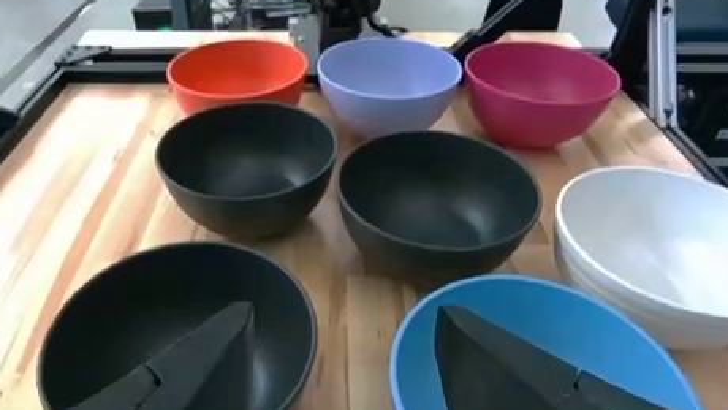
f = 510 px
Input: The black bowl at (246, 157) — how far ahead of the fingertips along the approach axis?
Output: Approximately 39.3cm.
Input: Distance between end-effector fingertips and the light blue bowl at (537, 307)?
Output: The fingertips are 24.1cm from the light blue bowl at (537, 307).
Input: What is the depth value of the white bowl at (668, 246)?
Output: I'd say 39.3cm.
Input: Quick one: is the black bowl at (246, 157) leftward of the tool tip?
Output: Yep.
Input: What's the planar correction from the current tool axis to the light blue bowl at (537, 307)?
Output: To line the gripper up with the light blue bowl at (537, 307) in its own frame, it should move 12.9cm to the right and 9.0cm down.
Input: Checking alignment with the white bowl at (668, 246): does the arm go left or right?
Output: Right.
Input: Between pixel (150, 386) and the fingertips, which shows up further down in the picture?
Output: In the picture, pixel (150, 386) appears further down.
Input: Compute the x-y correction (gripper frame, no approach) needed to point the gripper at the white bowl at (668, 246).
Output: The in-plane displacement from the gripper axis to the white bowl at (668, 246) amounts to 26.8cm to the right and 8.3cm down.
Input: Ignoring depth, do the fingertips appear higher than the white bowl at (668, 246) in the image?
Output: Nope.
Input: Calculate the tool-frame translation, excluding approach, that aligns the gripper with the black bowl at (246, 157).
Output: To center the black bowl at (246, 157) on the tool axis, the gripper moves 7.0cm to the left and 3.8cm down.
